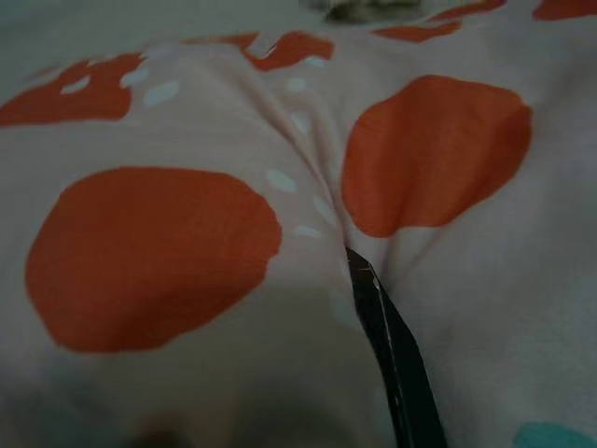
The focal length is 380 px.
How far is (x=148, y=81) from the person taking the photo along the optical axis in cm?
10.1

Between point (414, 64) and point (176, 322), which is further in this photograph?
point (414, 64)

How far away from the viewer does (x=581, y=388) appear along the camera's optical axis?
0.062m

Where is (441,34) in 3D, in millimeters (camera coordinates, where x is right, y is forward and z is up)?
(46, 126, 63)

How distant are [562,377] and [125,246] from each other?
0.077 metres

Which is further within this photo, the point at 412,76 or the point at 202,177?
the point at 412,76

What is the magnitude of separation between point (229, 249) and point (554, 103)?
0.087m

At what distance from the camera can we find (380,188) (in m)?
0.099

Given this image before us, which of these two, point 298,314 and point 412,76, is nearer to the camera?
point 298,314

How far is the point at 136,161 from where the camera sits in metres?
0.080

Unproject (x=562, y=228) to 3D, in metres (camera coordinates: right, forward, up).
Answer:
(0.050, 0.073, -0.001)

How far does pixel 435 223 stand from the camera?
0.287 ft

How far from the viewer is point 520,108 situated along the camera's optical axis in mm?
98

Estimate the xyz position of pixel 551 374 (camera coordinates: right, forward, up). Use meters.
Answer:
(0.042, 0.063, -0.025)

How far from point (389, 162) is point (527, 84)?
4.4 centimetres

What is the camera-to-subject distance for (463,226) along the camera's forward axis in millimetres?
83

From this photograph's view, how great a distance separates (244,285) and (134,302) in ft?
0.060

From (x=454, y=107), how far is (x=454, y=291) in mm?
51

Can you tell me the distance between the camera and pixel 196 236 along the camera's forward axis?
0.069 meters

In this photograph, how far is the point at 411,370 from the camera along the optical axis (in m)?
0.066
